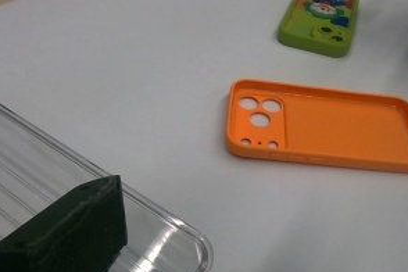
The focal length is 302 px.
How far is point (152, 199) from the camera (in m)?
0.19
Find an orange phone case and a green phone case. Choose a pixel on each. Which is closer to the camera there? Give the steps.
Orange phone case: pixel (329, 128), depth ≈ 23.6 cm
Green phone case: pixel (320, 22), depth ≈ 32.3 cm
Depths: 23.6 < 32.3
Answer: orange phone case
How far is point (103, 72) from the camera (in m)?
0.26
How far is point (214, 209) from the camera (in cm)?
18.5
